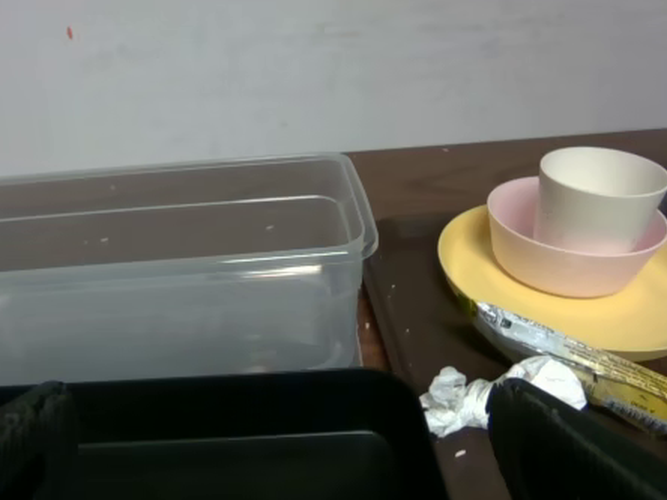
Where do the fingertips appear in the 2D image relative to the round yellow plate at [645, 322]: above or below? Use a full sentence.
The fingertips appear below the round yellow plate at [645, 322] in the 2D image.
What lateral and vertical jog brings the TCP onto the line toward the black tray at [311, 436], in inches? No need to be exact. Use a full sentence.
The lateral and vertical move bringing the gripper in line with the black tray is 1 in right and 6 in down.
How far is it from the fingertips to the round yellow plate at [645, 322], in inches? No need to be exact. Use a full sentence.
Measured at the fingertips, my distance to the round yellow plate is 13 in.
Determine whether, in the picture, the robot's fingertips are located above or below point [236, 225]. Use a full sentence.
In the picture, the robot's fingertips are below point [236, 225].
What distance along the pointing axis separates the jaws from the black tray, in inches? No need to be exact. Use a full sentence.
Along where the gripper points, the separation between its tips and the black tray is 5 in.
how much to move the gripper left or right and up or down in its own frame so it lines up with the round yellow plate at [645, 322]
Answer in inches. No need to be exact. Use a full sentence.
The in-plane displacement from the gripper axis to the round yellow plate at [645, 322] amounts to 10 in right and 5 in down.
